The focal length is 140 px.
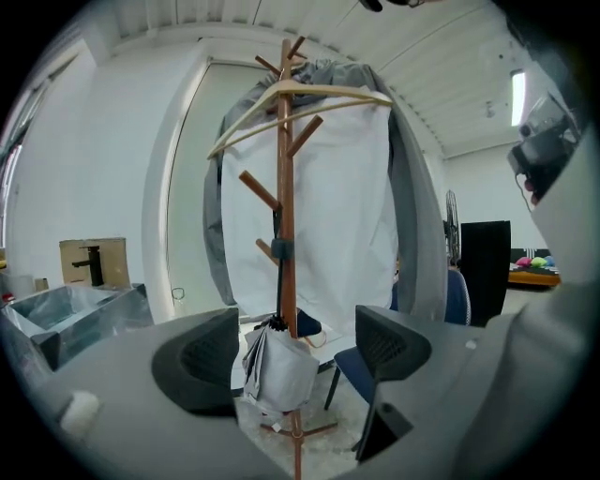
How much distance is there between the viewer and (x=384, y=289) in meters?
0.216

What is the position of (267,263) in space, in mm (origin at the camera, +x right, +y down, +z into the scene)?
(-82, 61, 340)

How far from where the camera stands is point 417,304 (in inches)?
8.70

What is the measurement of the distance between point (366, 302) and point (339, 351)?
799 mm

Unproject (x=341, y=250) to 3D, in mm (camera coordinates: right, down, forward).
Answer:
(68, 19, 230)

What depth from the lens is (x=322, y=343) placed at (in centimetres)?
73.6

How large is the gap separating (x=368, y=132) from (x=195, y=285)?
989 mm

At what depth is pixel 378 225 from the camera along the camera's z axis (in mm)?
209

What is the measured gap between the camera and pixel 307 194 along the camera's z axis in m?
0.261

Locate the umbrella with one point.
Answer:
(278, 366)

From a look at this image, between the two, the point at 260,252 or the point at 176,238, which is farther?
the point at 176,238

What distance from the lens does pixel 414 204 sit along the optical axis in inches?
8.62

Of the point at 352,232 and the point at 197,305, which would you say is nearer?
the point at 352,232

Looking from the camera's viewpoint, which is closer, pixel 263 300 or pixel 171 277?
pixel 263 300

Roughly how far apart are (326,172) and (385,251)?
173 millimetres

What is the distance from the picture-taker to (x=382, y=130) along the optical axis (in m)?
0.178

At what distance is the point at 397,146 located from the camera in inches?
8.40

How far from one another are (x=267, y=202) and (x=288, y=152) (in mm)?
109
